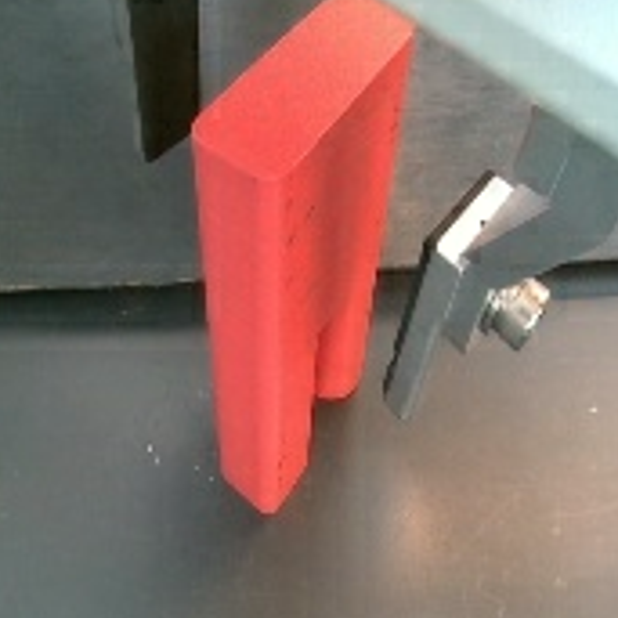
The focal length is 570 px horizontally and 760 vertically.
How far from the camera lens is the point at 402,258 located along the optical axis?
228 mm

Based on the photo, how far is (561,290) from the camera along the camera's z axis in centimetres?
24.2

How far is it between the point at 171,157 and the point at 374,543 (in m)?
0.129

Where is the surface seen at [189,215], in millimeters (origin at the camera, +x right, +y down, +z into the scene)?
(-46, -27, 217)

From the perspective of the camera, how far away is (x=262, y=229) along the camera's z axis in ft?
0.381

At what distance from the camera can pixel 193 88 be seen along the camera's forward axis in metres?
0.172

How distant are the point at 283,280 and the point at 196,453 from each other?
0.085 m

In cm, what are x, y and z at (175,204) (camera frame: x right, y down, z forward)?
(-5.2, -3.0, 21.6)

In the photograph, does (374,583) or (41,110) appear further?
(41,110)

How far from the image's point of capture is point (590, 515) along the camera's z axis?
19.0 centimetres

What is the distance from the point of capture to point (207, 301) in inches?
5.55

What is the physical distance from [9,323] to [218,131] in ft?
0.478

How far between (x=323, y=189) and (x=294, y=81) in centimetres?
1.9

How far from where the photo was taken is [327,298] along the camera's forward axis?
5.97 inches

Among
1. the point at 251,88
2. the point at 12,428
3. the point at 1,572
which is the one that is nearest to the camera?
the point at 251,88

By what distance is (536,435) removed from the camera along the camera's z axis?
20.5 centimetres

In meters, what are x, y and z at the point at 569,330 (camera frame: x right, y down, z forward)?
(0.099, 0.007, 0.231)

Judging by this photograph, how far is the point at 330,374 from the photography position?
198mm

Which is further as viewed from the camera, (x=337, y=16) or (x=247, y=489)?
(x=247, y=489)

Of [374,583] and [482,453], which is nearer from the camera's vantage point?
[374,583]

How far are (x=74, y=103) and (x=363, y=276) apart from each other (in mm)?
124

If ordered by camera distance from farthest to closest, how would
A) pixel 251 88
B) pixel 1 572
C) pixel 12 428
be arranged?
pixel 12 428 → pixel 1 572 → pixel 251 88
